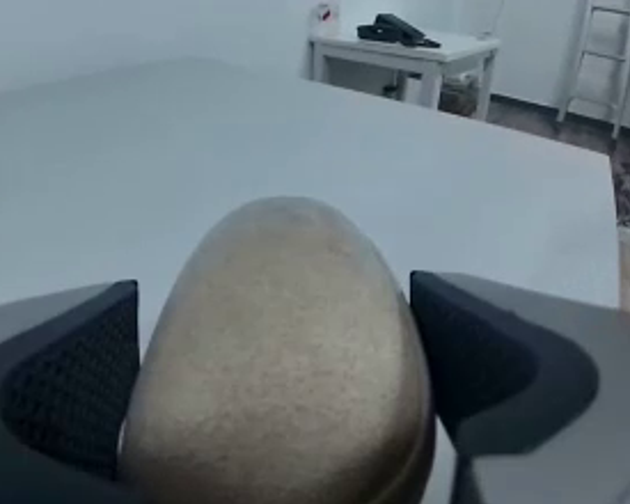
the spot at column 35, row 168 z distance from camera = 321mm.
the spot at column 147, row 170 z distance from camera = 338mm.
the spot at column 544, row 122 z distance from camera = 2465mm.
the spot at column 51, row 17 z distance from camera = 530mm.
the spot at column 122, row 124 z distance from camera = 428mm.
